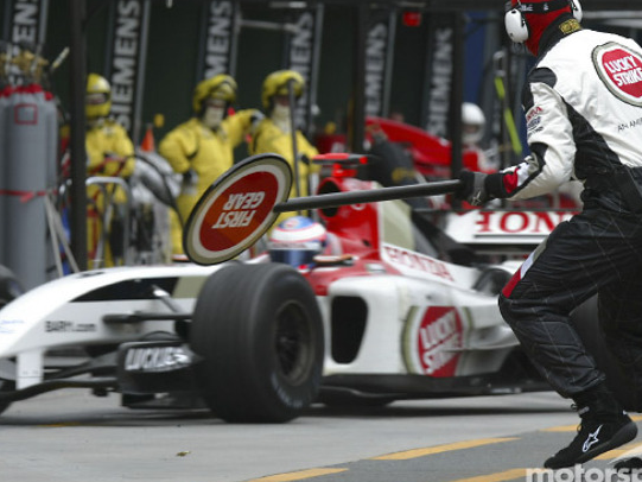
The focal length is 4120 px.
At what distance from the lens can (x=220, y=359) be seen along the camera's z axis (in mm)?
19268

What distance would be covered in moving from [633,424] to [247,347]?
4.46 m

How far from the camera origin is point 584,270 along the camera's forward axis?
14.9m

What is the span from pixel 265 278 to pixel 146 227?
50.4 ft

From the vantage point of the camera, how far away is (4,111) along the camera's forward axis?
3038 centimetres

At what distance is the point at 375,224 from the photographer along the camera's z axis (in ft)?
70.9

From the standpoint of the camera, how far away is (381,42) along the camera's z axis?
54.6m

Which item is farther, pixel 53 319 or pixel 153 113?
pixel 153 113

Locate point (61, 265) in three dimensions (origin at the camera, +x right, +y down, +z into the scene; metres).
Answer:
(-1.98, 0.18, 31.33)

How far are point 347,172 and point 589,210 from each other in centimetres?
598

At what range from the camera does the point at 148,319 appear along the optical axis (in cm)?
2009

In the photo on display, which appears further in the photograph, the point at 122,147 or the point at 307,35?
the point at 307,35

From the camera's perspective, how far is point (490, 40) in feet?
193

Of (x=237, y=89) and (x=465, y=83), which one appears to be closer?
(x=237, y=89)

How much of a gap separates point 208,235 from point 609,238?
244 centimetres

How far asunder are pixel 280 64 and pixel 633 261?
35576 mm

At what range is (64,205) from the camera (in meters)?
33.7

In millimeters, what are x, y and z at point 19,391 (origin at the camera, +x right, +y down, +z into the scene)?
(-1408, 701, 19251)

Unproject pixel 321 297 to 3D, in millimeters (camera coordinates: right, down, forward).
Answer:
(0, 286, 20893)

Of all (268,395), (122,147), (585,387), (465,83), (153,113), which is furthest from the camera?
(465,83)

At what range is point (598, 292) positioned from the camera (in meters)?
15.2

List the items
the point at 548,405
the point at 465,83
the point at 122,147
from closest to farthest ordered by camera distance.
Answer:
the point at 548,405 < the point at 122,147 < the point at 465,83

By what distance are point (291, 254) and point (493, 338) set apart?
45.5 inches
